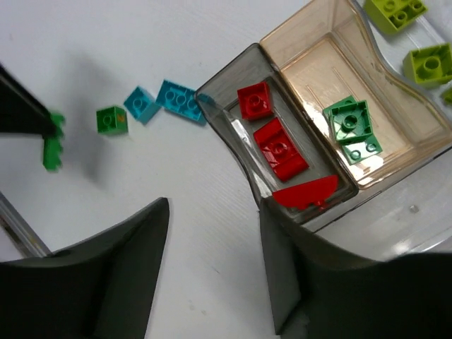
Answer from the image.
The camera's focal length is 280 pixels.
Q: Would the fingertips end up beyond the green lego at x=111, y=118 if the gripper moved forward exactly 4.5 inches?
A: No
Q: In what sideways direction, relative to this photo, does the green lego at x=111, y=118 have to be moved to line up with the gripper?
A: right
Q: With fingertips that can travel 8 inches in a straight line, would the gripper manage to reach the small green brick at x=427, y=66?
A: No
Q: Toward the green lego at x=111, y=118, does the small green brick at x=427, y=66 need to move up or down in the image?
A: down
